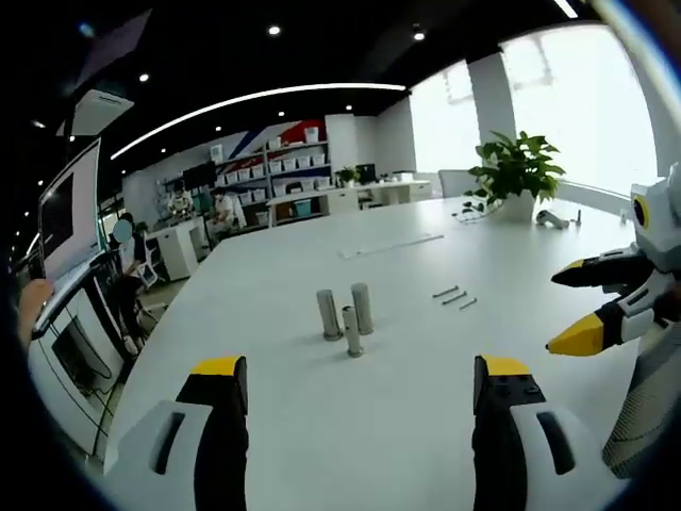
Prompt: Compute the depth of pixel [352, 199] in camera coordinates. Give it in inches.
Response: 119

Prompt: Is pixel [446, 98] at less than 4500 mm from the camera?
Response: Yep

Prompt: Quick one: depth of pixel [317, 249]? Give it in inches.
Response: 25

